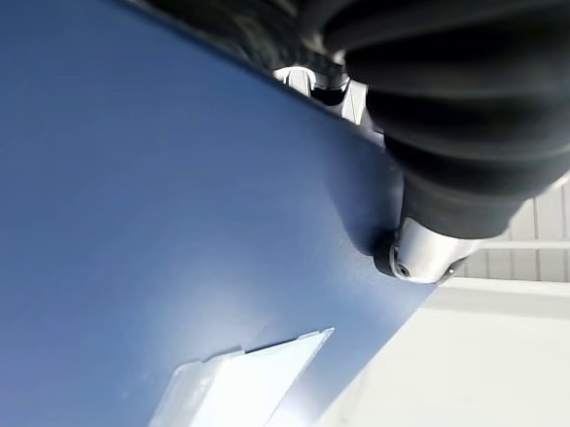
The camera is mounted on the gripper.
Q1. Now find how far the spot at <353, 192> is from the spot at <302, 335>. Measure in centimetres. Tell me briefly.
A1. Approximately 6.6 cm.

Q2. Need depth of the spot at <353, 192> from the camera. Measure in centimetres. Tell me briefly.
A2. Close to 9.8 cm.

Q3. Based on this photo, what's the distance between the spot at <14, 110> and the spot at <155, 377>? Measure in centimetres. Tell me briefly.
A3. Roughly 8.0 cm in a straight line.

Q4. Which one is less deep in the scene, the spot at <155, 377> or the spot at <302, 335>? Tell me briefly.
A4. That's the spot at <155, 377>.

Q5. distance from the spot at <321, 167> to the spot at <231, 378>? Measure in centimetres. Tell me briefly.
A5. approx 8.8 cm

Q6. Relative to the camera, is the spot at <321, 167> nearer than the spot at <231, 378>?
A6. Yes

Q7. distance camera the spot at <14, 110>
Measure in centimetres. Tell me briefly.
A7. Roughly 4.8 cm.

